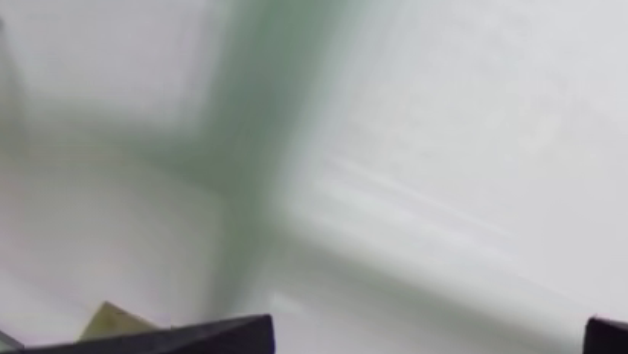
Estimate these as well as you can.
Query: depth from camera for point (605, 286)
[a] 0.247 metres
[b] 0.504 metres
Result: b
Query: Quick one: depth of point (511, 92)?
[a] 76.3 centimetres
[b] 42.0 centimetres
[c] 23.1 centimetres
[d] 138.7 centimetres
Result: b
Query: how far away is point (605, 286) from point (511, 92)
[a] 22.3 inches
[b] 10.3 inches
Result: b
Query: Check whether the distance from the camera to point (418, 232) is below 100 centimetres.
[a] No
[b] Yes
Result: b
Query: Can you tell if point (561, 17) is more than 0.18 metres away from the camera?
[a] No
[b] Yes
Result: b
